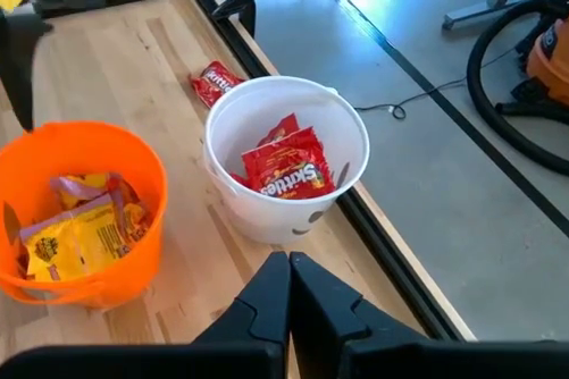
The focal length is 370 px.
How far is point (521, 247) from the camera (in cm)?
144.1
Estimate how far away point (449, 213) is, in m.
1.49
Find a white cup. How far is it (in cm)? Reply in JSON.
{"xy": [270, 219], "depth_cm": 32.8}
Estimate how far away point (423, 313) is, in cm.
36.1
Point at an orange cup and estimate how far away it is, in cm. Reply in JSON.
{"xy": [69, 148], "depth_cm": 32.5}
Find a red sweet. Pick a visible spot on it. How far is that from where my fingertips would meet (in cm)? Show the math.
Where the fingertips would meet: at (292, 266), depth ≈ 10.9 cm
Red sweet: at (286, 165), depth ≈ 34.9 cm
Ahead = object depth - fingertip depth = 34.9 - 10.9 = 24.0 cm
Right of the fingertips ≈ 1.8 cm
Down from the fingertips ≈ -5.5 cm
Distance = √(ahead² + right² + down²) = √(24.0² + 1.8² + (-5.5)²) = 24.7 cm
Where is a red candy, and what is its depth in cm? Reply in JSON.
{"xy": [216, 81], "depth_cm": 49.9}
